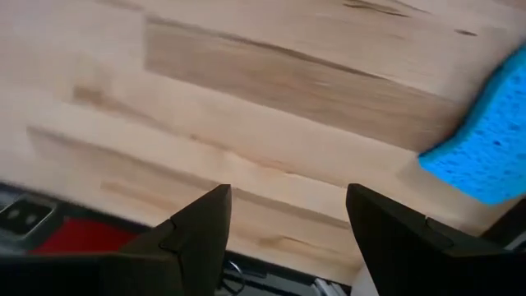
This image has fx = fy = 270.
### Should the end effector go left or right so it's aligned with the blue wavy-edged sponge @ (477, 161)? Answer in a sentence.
That's right.

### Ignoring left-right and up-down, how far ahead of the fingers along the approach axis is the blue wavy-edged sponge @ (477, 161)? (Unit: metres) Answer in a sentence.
It's 0.065 m.

